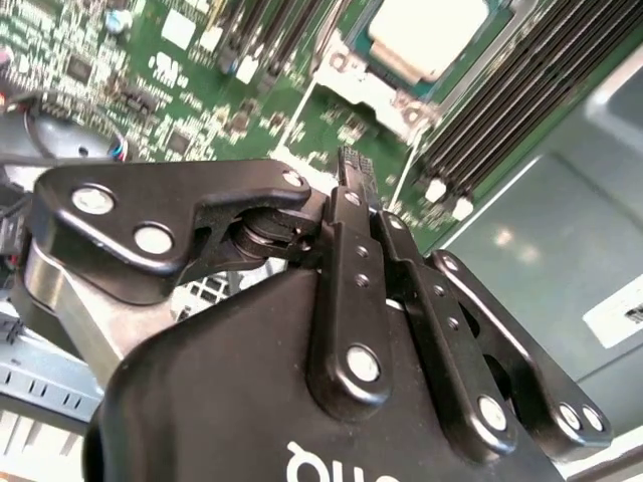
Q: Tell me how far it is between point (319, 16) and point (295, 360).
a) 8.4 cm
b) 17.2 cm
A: b
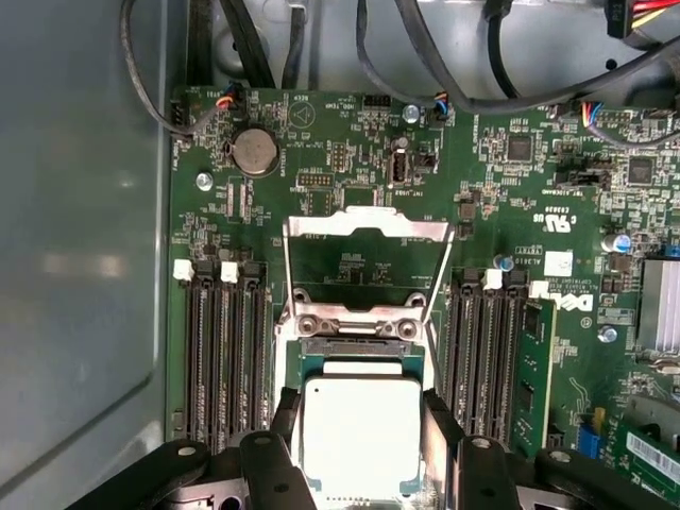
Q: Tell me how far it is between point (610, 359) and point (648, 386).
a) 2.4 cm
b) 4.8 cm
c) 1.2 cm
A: a
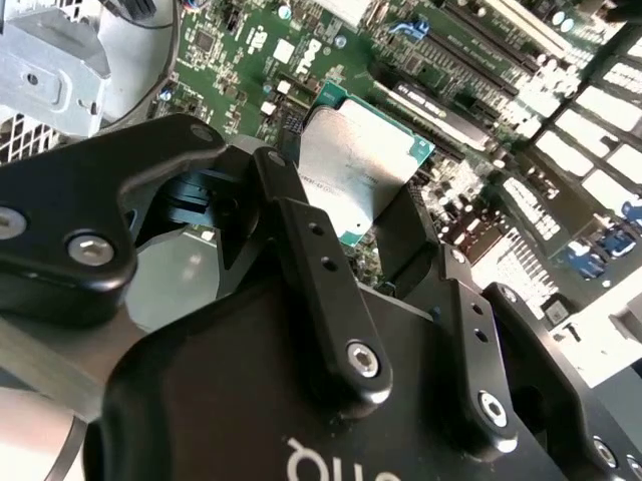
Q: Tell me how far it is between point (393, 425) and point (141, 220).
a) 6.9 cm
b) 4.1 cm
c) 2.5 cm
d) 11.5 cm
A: a
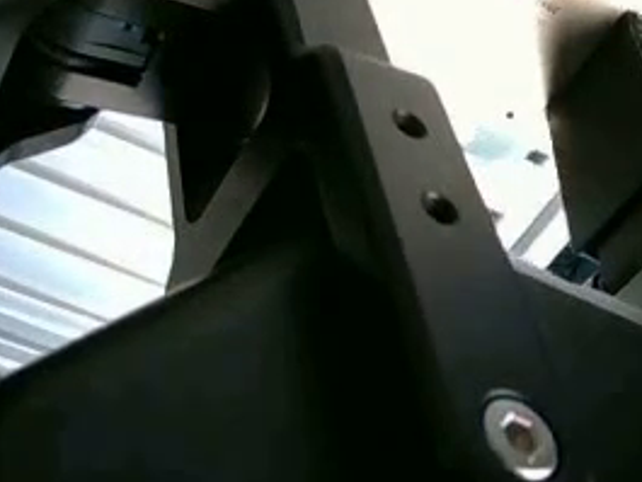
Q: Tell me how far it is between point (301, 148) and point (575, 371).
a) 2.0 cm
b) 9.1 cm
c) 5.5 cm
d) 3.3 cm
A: d
